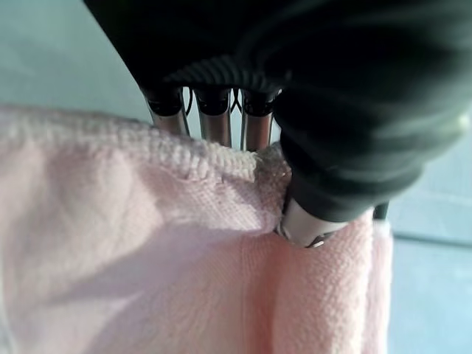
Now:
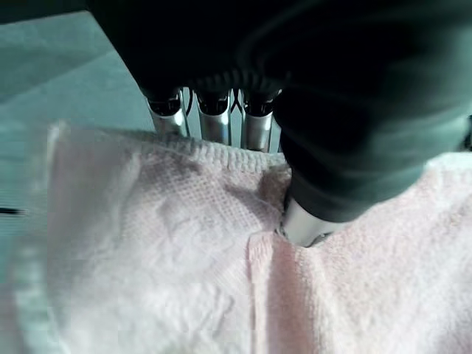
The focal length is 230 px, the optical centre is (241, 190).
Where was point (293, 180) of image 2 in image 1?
on the gripper
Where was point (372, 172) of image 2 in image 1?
on the gripper
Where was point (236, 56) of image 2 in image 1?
on the gripper
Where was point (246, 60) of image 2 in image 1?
on the gripper
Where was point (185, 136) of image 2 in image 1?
on the gripper
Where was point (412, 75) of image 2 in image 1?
on the gripper
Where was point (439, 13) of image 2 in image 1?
on the gripper
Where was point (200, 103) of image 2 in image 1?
on the gripper
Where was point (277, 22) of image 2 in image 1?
on the gripper
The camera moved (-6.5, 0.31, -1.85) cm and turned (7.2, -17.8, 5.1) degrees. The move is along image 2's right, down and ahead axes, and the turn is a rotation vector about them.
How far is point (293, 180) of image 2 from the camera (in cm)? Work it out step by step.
In image 1: it moves with the camera, so can't triangulate
Depth ≈ 8.8 cm
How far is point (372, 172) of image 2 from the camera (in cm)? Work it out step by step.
In image 1: it moves with the camera, so can't triangulate
Depth ≈ 6.1 cm
